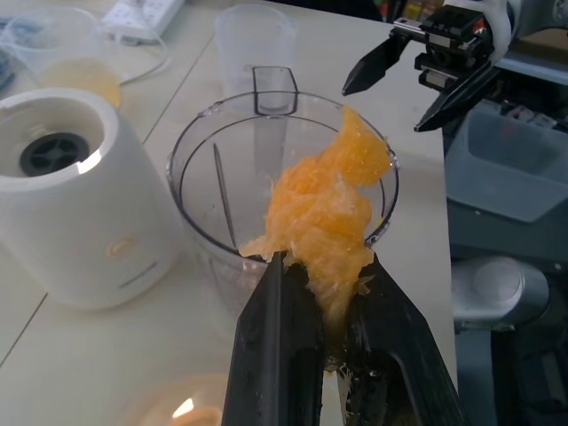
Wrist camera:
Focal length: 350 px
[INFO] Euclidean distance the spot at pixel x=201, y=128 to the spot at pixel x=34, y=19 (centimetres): 33
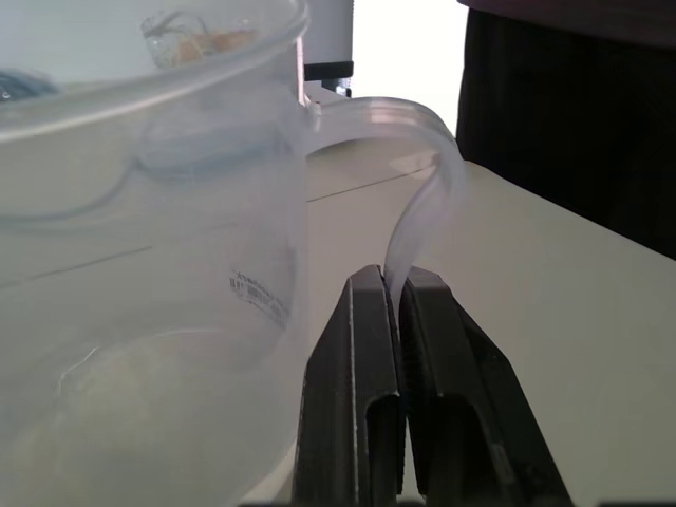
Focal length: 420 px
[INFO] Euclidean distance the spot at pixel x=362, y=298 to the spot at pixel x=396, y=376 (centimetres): 2
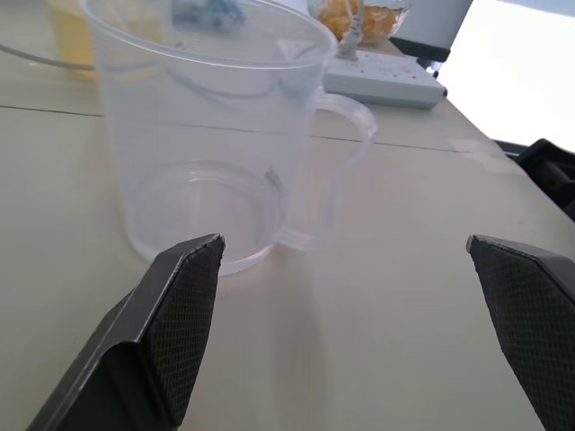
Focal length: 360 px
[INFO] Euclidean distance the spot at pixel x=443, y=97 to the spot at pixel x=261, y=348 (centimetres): 44
